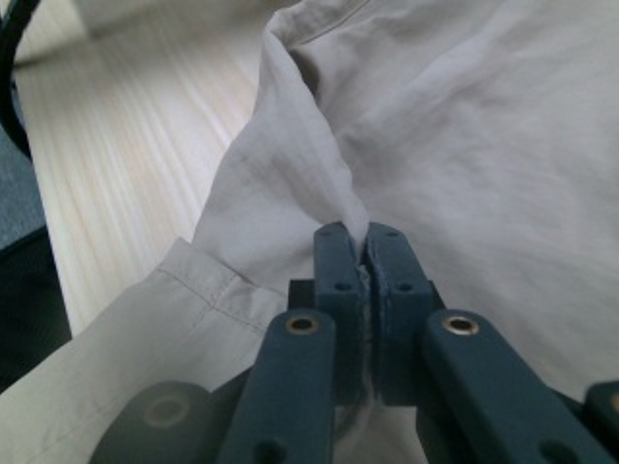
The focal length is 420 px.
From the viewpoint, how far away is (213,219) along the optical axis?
16.7cm

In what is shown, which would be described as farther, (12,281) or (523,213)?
(12,281)

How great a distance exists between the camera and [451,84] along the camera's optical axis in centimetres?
17.0

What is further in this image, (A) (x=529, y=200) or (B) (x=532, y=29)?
(B) (x=532, y=29)

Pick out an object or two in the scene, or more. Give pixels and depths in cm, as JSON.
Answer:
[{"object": "cloth", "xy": [316, 182], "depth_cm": 14.5}, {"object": "hem", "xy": [200, 281], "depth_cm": 15.3}]

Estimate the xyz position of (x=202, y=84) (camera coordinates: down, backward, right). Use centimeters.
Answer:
(-7.4, -21.1, -5.4)

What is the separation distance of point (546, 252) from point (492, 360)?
89 millimetres

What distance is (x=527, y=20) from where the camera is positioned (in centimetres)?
17.7

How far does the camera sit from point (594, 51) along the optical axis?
6.62 inches

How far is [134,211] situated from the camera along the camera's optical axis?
0.592 ft

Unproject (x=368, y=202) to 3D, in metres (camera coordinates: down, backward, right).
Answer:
(-0.011, -0.160, 0.023)

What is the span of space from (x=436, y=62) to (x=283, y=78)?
0.214ft

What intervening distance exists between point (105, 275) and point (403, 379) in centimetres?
13.2

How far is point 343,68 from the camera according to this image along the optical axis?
18.4 centimetres

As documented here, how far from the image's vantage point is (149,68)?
0.227 metres

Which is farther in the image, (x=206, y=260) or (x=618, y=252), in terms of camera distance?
(x=206, y=260)

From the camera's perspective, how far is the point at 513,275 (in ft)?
0.430

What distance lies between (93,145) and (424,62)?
6.29 inches
